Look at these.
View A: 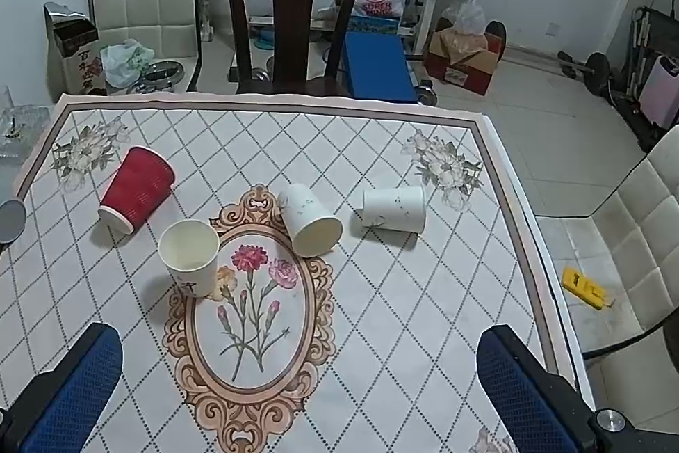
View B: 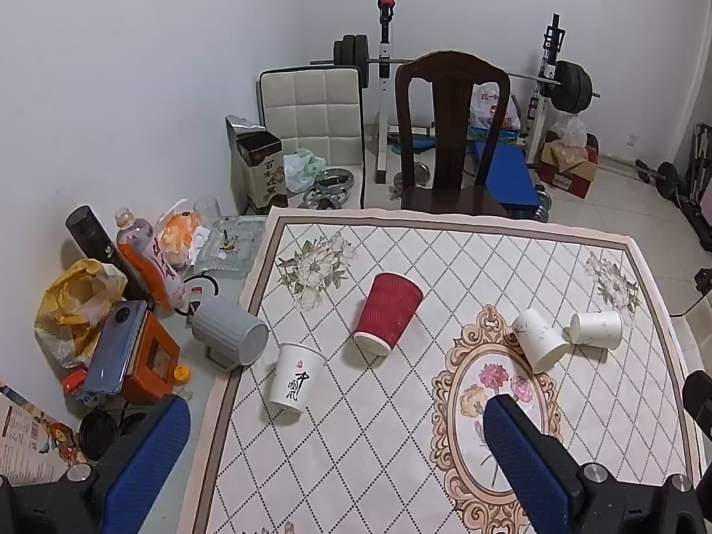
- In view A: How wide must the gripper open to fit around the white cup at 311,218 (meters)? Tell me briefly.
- I'd put it at 0.061 m.
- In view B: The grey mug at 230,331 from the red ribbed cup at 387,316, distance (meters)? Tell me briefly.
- About 0.228 m apart.
